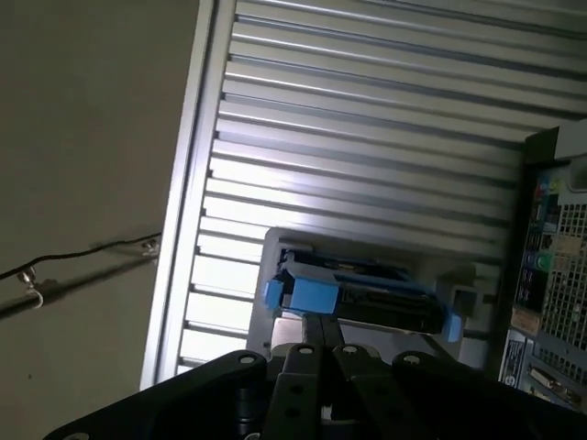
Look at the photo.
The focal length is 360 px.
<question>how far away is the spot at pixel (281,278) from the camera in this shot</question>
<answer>~22.3 cm</answer>
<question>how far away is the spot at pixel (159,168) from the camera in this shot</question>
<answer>~116.9 cm</answer>
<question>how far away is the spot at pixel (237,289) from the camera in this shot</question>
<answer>~37.5 cm</answer>
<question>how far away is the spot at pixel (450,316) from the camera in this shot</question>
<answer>~21.0 cm</answer>
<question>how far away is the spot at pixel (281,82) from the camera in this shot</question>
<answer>~36.6 cm</answer>
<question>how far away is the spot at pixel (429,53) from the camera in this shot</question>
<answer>~36.2 cm</answer>
